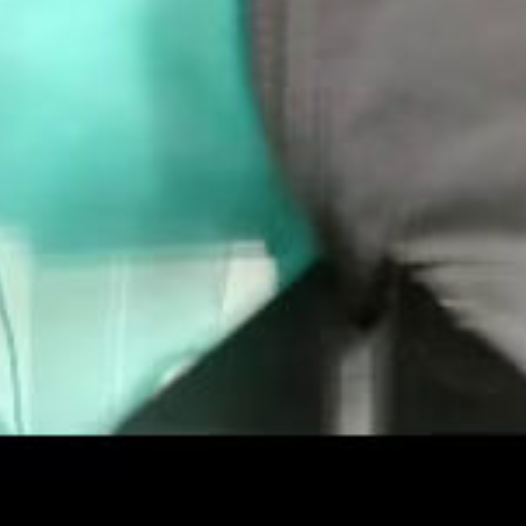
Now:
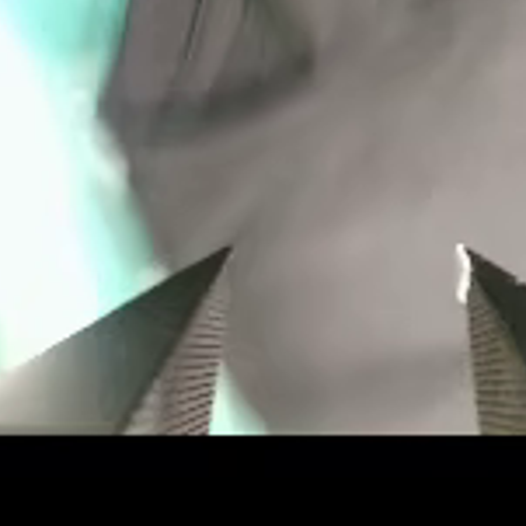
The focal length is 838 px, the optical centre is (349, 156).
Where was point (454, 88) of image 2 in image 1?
out of view
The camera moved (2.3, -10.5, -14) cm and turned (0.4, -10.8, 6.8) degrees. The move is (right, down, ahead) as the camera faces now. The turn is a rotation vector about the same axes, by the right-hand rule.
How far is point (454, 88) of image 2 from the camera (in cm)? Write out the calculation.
Same point in image 1: out of view, so can't triangulate
Estimated depth ≈ 27.9 cm
